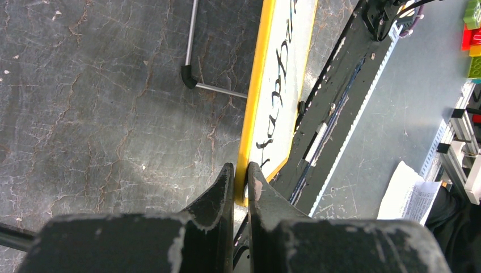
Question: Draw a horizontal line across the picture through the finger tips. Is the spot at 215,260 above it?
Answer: no

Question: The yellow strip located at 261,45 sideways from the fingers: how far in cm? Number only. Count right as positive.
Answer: +1.1

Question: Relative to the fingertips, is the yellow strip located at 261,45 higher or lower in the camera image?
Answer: higher

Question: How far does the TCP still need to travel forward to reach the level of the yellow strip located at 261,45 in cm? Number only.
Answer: 3.5

